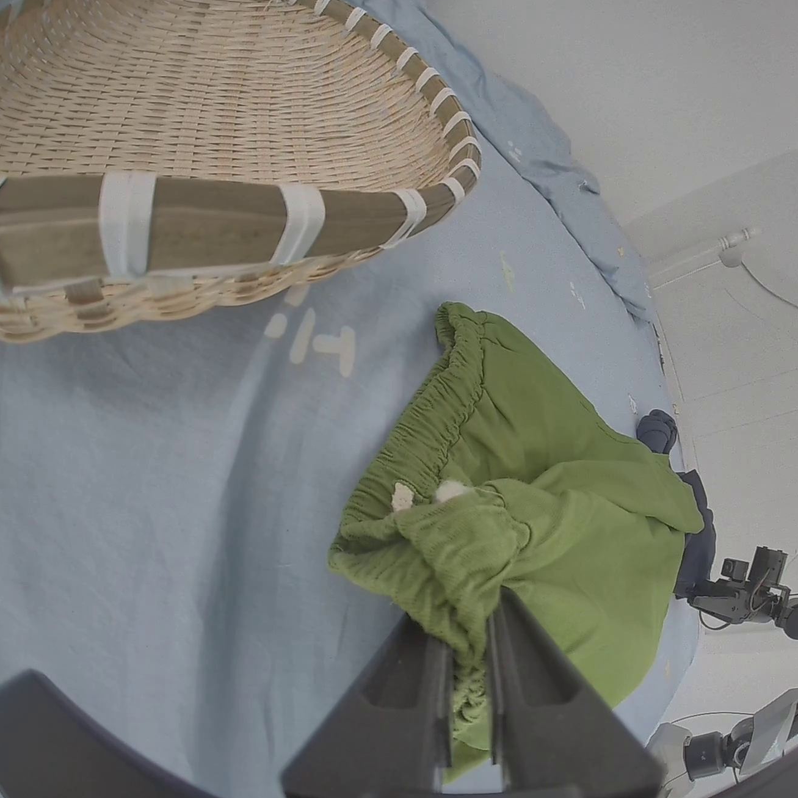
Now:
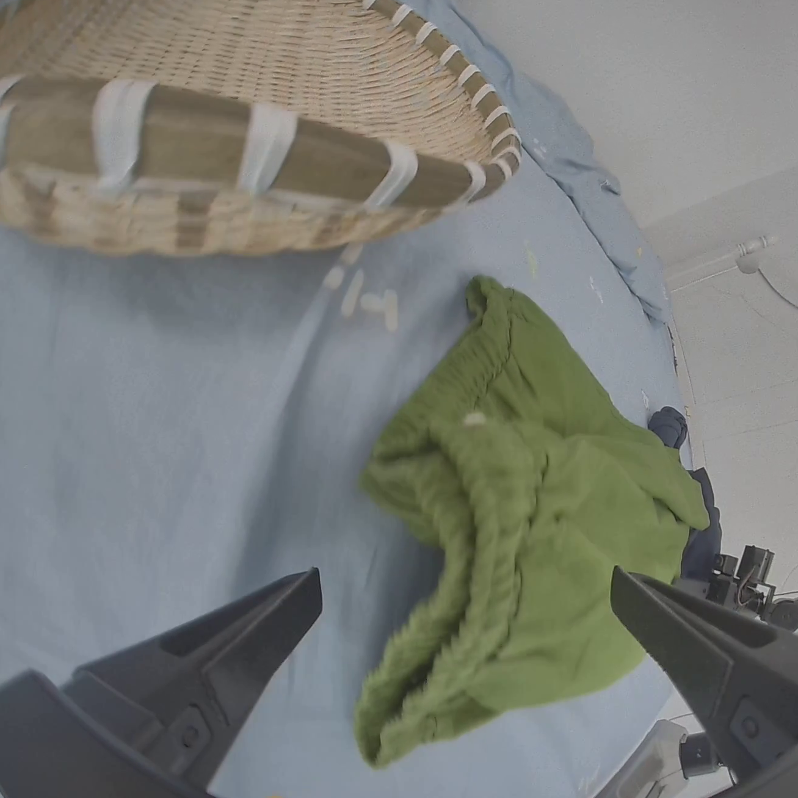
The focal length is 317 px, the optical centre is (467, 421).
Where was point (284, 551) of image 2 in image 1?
[246, 630]
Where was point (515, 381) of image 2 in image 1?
[489, 414]
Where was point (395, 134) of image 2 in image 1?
[348, 151]
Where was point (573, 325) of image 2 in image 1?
[554, 338]
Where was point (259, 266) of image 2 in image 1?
[197, 318]
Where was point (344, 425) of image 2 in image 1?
[300, 488]
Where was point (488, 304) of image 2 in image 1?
[456, 338]
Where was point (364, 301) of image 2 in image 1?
[317, 343]
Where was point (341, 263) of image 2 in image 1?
[284, 308]
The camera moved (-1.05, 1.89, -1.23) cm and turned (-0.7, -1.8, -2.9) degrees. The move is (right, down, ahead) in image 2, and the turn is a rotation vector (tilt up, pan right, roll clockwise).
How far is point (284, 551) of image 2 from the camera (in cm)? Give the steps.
Match in image 1: (246, 630)
Lens distortion: too large to triangulate
Depth ~ 9.7 cm
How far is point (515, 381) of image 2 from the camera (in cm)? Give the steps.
Match in image 1: (489, 414)
Lens distortion: small
Without the rotation = (489, 414) rotated by (0.7, 1.8, 2.9) degrees = (499, 411)
Shift in y = 411 - 381 = 30 px
Pixels from centre = 411 - 421 = -10 px
Depth = (focal length * move down - pixels from centre * move ahead) / shift = (317 * 1.89 - (-10) * (-1.23)) / 30 = (599.13 - 12.3) / 30 = 586.83 / 30 = 19.6 cm
